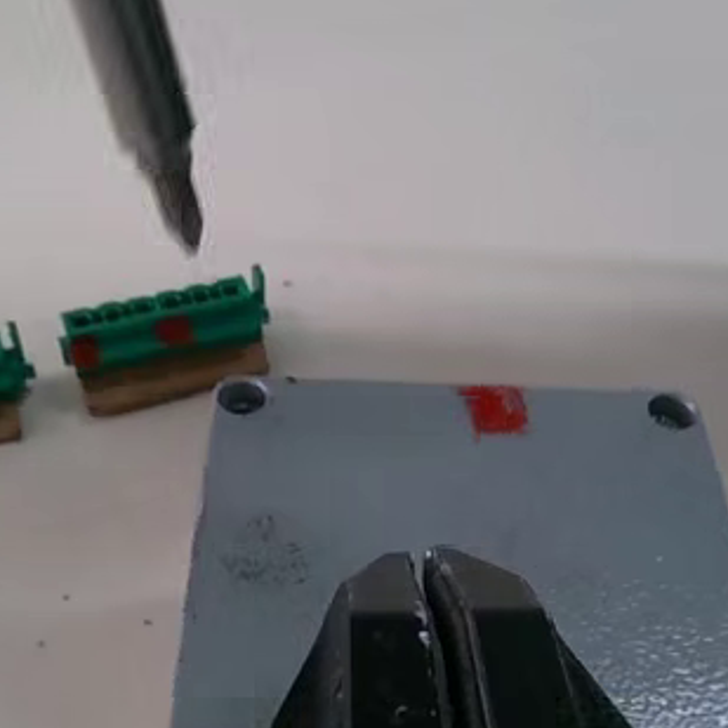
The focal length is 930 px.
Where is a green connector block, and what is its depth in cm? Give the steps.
Pixel: (118, 333)
Endpoints: (61, 350), (265, 301)
Size in pixels = sqrt((265 - 61)^2 + (350 - 301)^2) = 210 px
True size ≈ 4.9 cm
Distance = focal length * true size / size in pixels = 930 * 4.9 / 210 = 21.7 cm
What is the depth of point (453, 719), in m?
0.070
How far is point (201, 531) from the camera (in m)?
0.134
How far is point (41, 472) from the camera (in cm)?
21.2
